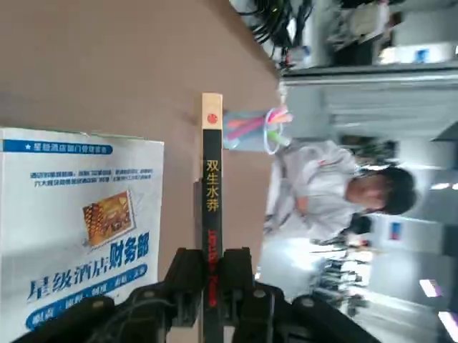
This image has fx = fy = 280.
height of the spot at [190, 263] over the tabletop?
Relative to the tabletop, the height of the spot at [190, 263] is 210 millimeters.

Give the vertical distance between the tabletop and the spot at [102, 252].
Relative to the tabletop, the height of the spot at [102, 252] is 45 millimeters.

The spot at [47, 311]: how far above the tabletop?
The spot at [47, 311] is 43 millimeters above the tabletop.

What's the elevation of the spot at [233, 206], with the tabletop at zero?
The spot at [233, 206] is 0 millimeters above the tabletop.

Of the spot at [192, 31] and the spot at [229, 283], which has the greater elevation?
Of the spot at [192, 31] and the spot at [229, 283], the spot at [229, 283] is higher.

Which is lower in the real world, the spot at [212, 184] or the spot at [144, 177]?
The one that's lower is the spot at [144, 177].

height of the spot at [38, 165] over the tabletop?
The spot at [38, 165] is 45 millimeters above the tabletop.

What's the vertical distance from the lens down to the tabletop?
The lens's height over the tabletop is 280 millimeters.

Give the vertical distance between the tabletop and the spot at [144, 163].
The spot at [144, 163] is 45 millimeters above the tabletop.

